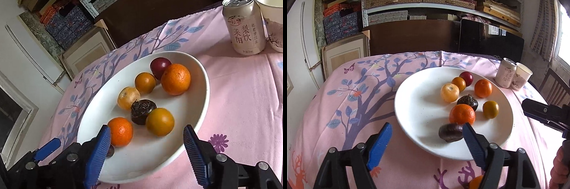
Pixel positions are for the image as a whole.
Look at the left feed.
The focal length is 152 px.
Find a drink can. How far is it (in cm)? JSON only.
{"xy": [243, 25], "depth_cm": 17.4}
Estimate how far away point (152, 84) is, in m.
0.267
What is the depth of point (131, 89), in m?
0.264
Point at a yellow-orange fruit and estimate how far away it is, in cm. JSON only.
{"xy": [160, 121], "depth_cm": 19.0}
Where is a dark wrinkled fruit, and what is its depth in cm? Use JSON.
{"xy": [143, 108], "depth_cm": 22.5}
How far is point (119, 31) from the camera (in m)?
1.106
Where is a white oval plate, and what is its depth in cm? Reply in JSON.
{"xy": [193, 73], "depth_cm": 22.3}
